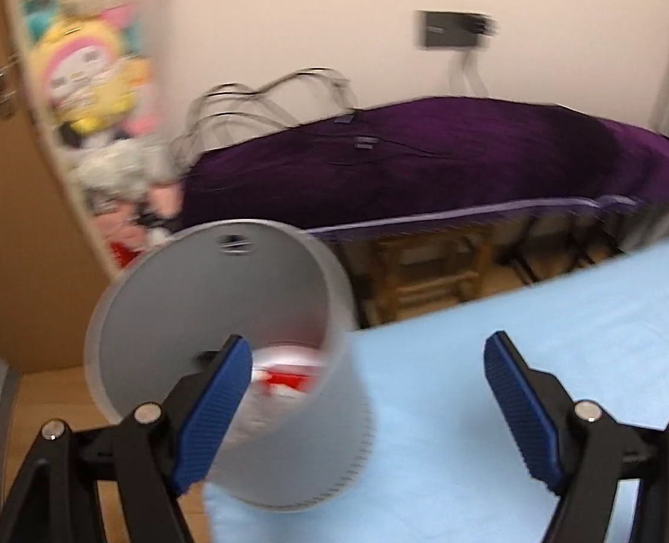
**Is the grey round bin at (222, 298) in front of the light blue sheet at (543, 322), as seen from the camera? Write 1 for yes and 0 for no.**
1

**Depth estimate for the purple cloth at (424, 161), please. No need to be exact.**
approx. 0.64 m

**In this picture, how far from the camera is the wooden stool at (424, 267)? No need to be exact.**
approx. 1.20 m

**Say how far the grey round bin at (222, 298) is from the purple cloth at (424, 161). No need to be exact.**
approx. 0.44 m

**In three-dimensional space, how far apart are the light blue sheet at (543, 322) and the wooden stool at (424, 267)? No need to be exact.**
approx. 0.68 m

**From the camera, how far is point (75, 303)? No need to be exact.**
approx. 0.90 m

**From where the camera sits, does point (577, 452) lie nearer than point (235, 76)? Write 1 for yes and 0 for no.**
1

